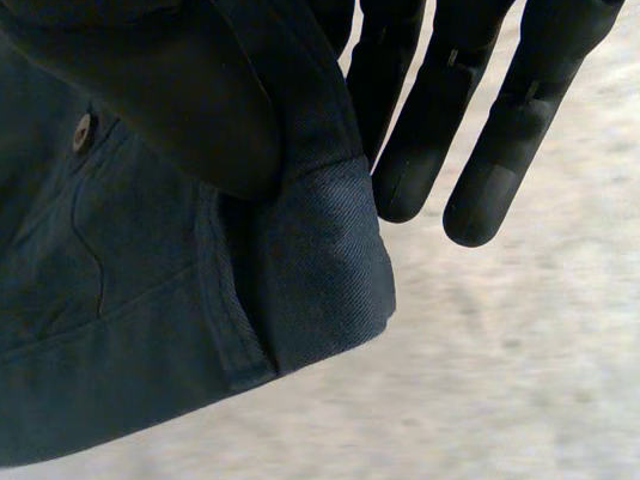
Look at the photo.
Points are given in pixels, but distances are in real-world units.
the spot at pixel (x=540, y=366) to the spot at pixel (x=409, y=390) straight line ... 6.4 inches
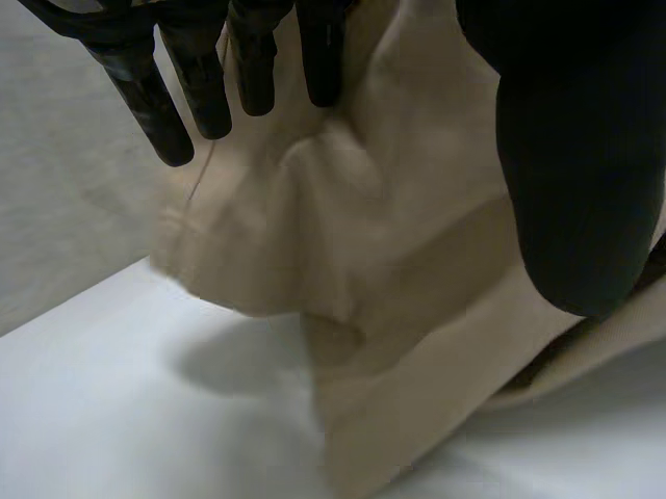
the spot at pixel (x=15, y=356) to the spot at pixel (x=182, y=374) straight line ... 10.9 inches
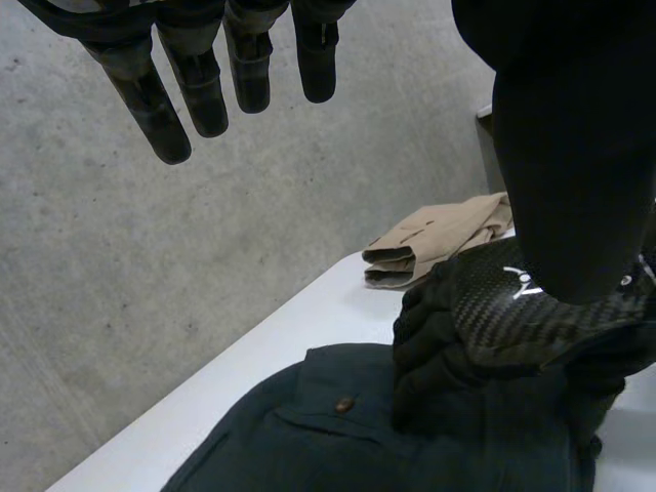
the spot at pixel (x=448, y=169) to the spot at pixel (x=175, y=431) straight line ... 47.9 inches
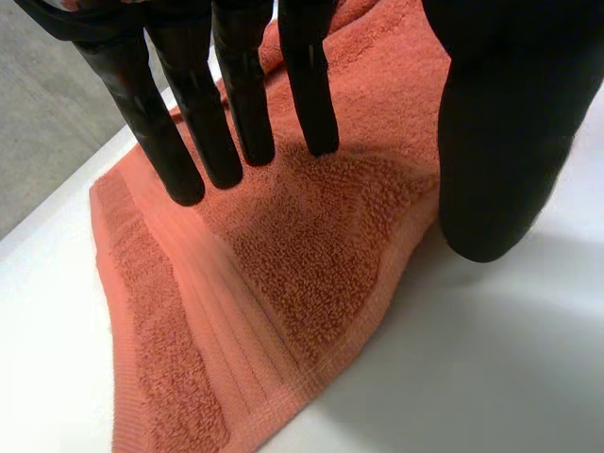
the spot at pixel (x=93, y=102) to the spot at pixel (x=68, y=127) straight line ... 2.4 inches
